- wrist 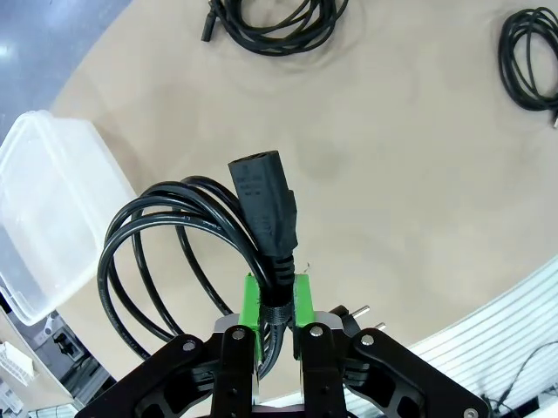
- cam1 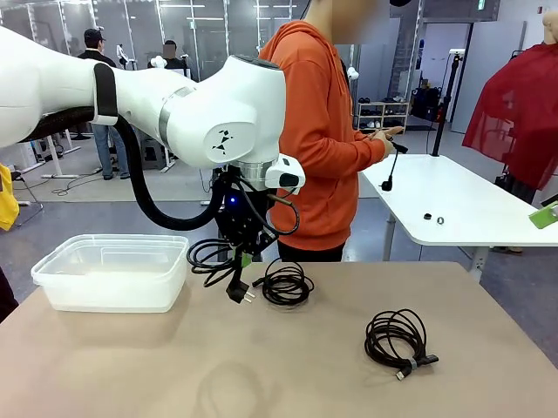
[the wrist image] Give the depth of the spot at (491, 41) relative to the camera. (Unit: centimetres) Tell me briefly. Maybe 25.7 centimetres.
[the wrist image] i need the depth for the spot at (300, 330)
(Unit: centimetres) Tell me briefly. It's about 10.6 centimetres away.
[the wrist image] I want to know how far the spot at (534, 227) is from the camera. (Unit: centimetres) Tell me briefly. Maybe 30.8 centimetres.
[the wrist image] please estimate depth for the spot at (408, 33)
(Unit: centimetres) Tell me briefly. The depth is 27.8 centimetres.
